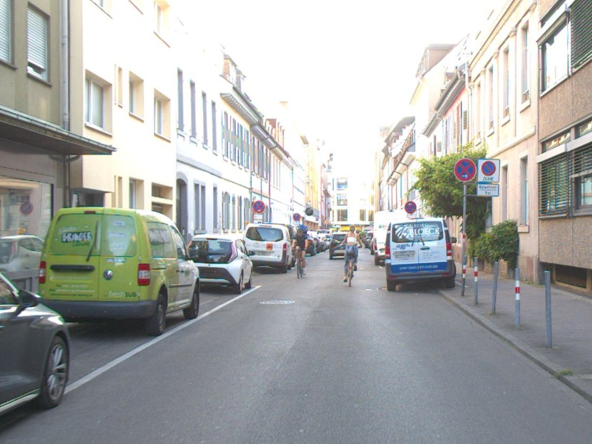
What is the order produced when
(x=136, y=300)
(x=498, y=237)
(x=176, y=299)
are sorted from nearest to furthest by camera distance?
(x=136, y=300) → (x=176, y=299) → (x=498, y=237)

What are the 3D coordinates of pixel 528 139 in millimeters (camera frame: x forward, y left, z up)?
(23815, -6674, 2271)

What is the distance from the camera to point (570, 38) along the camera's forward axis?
18747 millimetres

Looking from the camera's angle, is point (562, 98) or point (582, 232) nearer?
point (582, 232)

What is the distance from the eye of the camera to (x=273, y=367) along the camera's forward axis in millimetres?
9489

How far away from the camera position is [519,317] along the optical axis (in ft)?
43.0

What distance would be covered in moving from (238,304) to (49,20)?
7.17m

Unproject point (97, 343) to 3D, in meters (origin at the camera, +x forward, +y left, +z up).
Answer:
(12.04, 2.73, -1.60)

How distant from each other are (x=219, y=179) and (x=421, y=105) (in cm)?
2609

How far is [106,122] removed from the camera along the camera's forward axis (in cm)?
2226

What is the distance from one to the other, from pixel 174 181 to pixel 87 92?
9.71 meters

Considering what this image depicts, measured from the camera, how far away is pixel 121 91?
24.1m

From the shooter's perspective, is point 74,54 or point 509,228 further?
point 509,228

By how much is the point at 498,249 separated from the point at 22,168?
14384 mm

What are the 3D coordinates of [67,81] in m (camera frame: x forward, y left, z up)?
(19.70, 5.10, 3.01)

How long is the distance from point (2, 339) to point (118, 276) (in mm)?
5956

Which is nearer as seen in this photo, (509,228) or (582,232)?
(582,232)

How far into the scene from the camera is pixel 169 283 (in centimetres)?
1340

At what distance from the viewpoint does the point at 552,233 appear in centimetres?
2069

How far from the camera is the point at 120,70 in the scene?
950 inches

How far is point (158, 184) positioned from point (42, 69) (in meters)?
10.3

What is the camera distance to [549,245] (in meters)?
21.2

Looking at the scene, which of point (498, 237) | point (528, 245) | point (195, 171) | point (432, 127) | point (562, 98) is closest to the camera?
point (562, 98)
